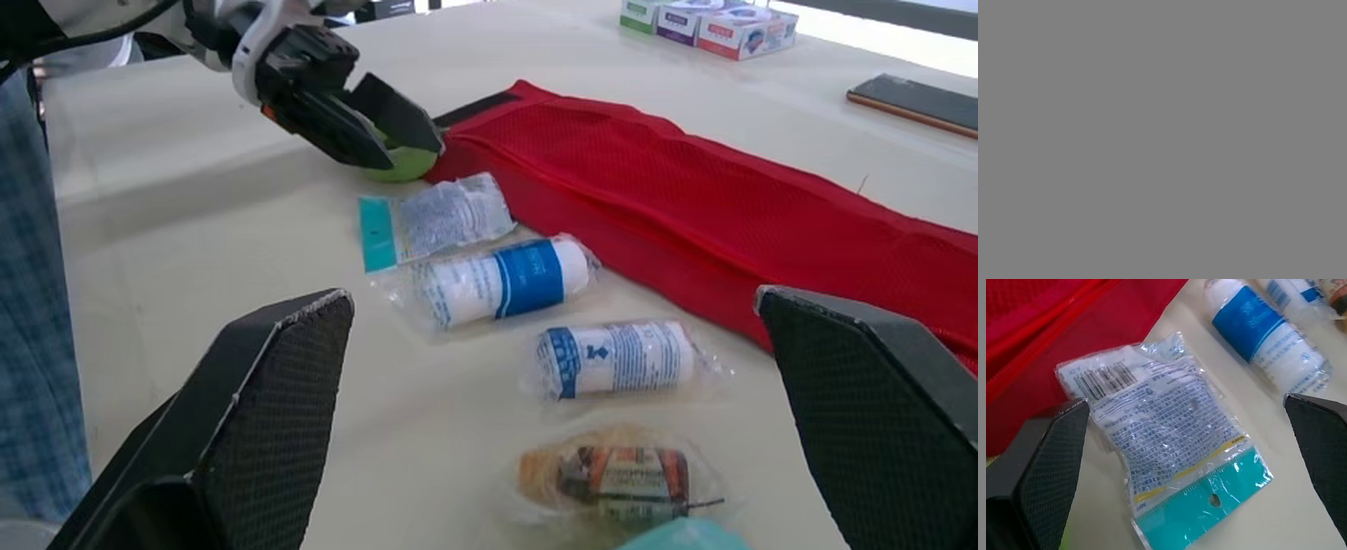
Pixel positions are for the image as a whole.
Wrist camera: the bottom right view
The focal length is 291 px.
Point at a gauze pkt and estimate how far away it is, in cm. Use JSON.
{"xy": [1167, 435], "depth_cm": 13.1}
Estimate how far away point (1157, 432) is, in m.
0.130
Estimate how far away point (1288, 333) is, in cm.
16.6
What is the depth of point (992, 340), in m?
0.115
